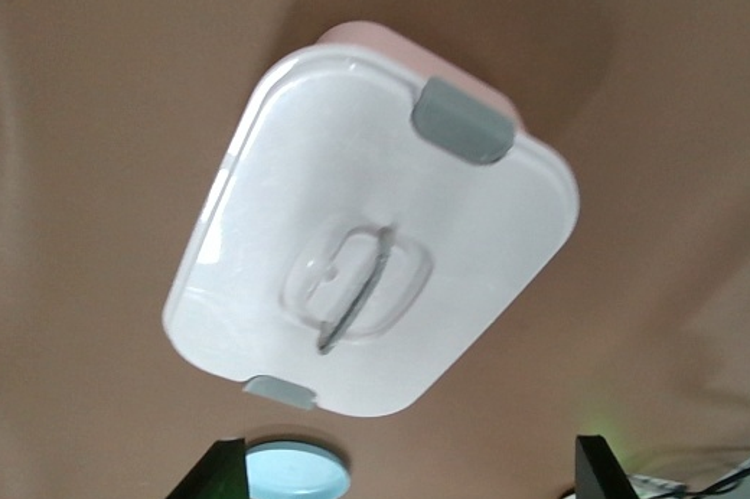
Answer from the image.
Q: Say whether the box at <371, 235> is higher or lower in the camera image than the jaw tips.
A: higher
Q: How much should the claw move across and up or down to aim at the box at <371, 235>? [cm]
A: 4.1 left / 3.9 up
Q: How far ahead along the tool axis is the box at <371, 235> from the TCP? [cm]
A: 24.0
